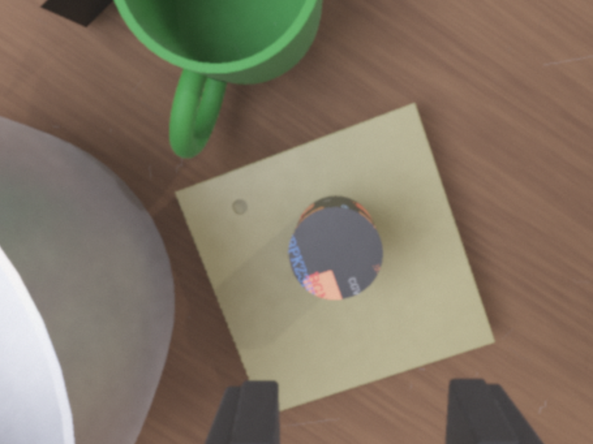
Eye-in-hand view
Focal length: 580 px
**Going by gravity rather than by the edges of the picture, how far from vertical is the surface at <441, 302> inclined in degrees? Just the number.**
90

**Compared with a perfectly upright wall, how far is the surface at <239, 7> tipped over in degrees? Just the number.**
90

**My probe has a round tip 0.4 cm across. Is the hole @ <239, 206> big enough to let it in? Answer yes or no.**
Yes

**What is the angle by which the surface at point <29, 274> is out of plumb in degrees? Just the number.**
0

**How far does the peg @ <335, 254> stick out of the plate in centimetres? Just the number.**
4.6

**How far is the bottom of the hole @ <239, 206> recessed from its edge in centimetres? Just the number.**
0.3

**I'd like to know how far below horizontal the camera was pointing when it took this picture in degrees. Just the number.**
81

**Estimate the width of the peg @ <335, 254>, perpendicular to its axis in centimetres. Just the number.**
3.8

